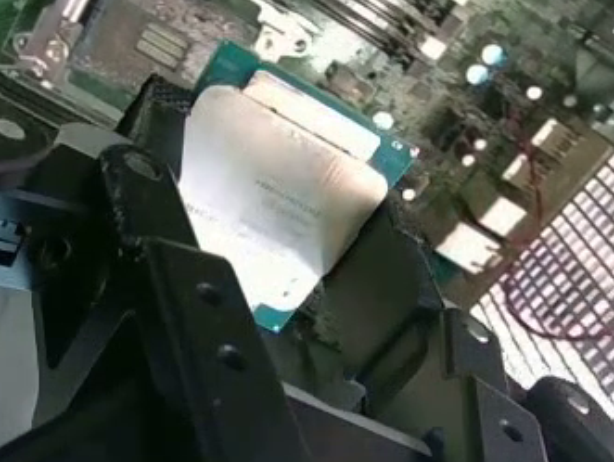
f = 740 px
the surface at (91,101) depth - 29.3 centimeters
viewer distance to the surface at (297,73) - 30.0 centimeters
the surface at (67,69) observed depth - 28.5 centimeters
